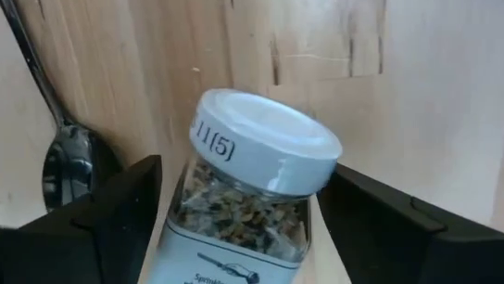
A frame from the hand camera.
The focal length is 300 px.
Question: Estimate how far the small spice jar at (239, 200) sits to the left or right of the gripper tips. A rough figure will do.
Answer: 3 mm to the left.

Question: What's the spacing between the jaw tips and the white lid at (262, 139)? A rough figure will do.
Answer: ~34 mm.

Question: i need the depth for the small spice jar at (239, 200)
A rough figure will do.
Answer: ~81 mm.

